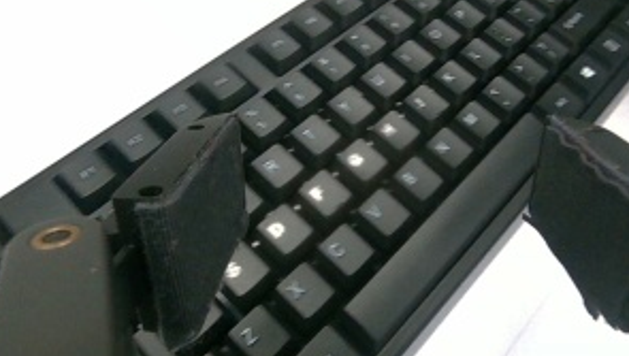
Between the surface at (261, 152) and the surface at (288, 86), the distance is one inch.
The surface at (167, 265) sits three inches from the camera.
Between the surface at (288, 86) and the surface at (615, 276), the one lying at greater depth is the surface at (288, 86).
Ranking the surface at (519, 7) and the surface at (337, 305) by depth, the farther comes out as the surface at (519, 7).
